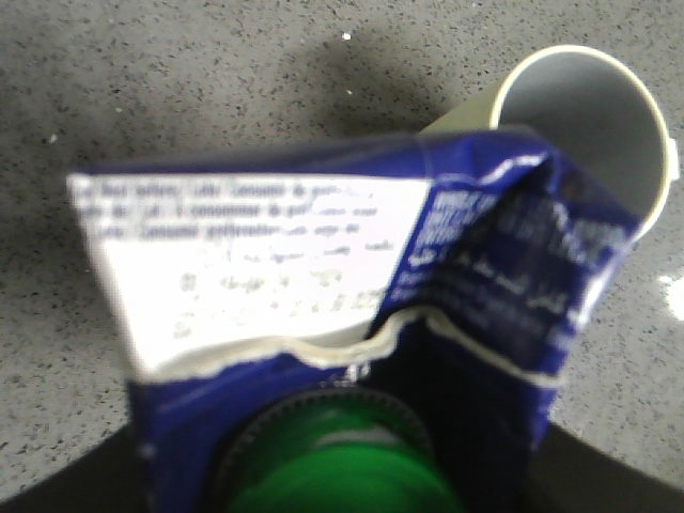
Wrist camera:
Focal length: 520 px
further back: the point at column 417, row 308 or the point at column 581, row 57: The point at column 581, row 57.
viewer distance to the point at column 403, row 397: 3.4 inches.
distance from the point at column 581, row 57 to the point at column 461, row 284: 6.8 inches.
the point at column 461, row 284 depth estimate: 3.0 inches.
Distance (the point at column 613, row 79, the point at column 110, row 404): 10.3 inches.
